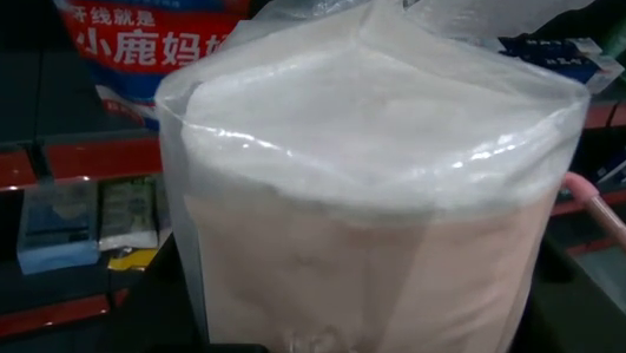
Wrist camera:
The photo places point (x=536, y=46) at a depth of 605 mm.
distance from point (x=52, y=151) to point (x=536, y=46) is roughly 664 mm
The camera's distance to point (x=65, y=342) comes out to 972 mm.
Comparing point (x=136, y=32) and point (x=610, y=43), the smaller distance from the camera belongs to point (x=136, y=32).
